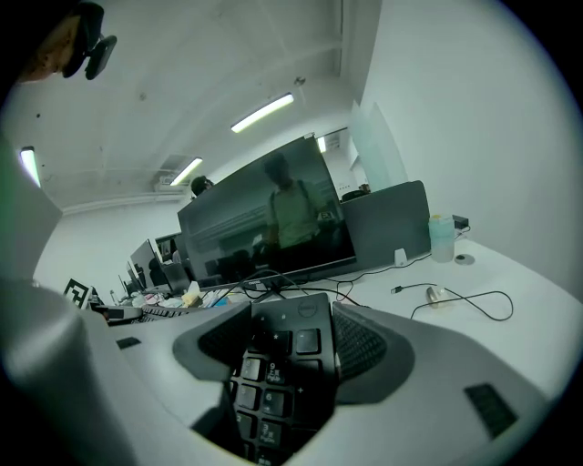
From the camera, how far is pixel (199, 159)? 234.3 cm
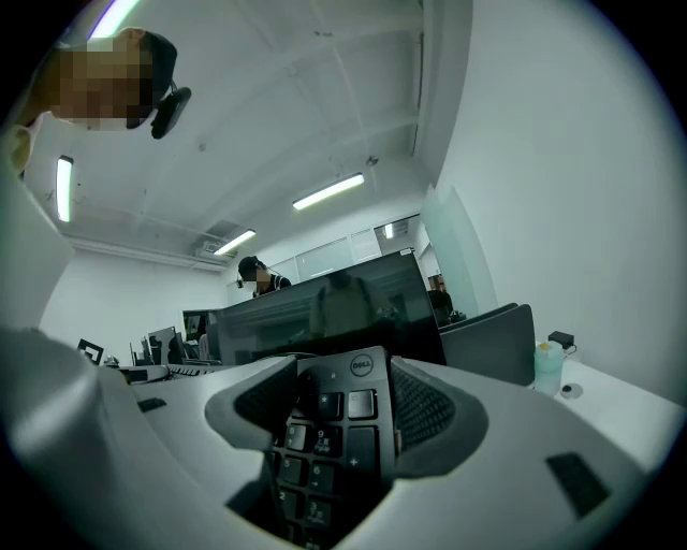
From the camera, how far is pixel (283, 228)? 338.0 cm
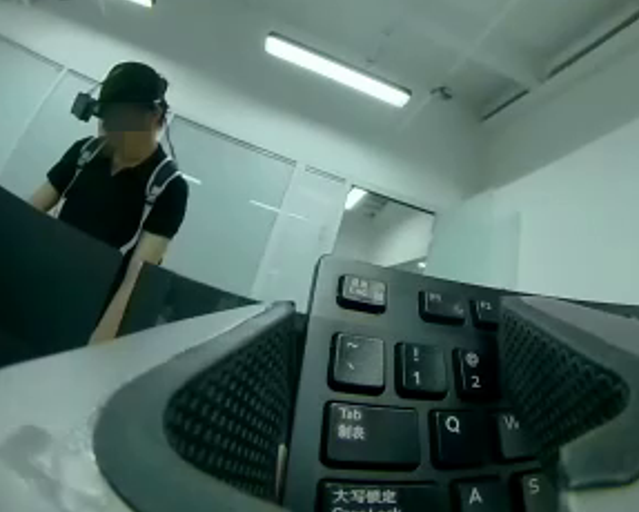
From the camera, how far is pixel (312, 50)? 209.5 cm
